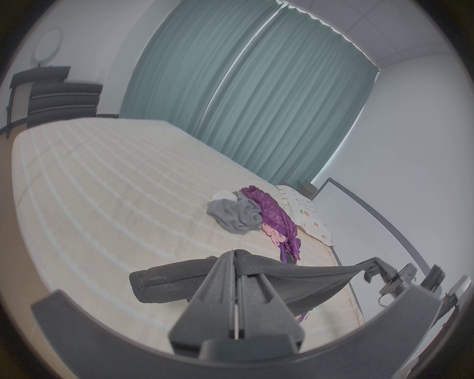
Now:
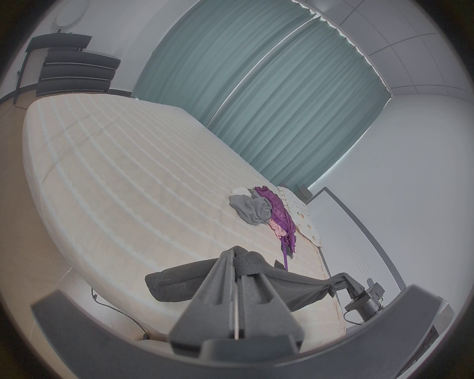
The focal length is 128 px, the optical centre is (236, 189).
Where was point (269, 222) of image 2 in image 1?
[262, 227]
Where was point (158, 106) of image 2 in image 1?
[137, 122]
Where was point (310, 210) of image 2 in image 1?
[317, 206]
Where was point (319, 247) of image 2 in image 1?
[332, 247]
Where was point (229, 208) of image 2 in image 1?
[206, 217]
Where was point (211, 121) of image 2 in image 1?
[198, 129]
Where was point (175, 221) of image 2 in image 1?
[127, 238]
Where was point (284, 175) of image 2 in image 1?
[283, 172]
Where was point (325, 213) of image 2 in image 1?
[334, 206]
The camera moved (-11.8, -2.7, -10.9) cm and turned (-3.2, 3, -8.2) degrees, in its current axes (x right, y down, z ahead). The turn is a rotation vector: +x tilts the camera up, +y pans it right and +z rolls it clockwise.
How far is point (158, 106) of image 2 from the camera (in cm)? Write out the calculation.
Match in image 1: (137, 122)
Lens distortion: too large to triangulate
Depth ~ 87.1 cm
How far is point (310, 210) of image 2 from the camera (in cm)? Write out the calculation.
Match in image 1: (317, 206)
Lens distortion: too large to triangulate
Depth ~ 137.9 cm
